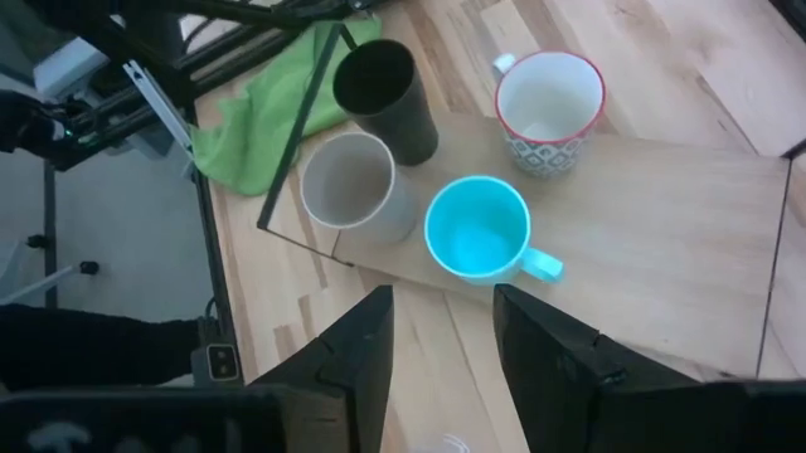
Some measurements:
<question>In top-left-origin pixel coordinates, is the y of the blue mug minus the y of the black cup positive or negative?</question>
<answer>positive</answer>
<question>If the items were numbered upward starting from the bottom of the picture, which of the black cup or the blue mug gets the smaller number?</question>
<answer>the blue mug</answer>
